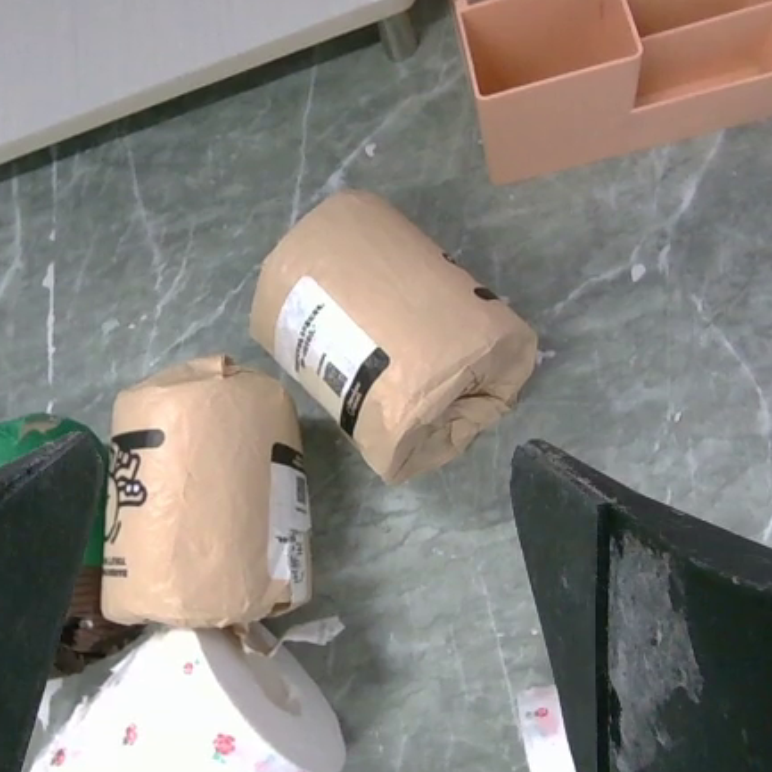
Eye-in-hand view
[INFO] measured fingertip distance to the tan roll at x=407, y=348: 181 millimeters.
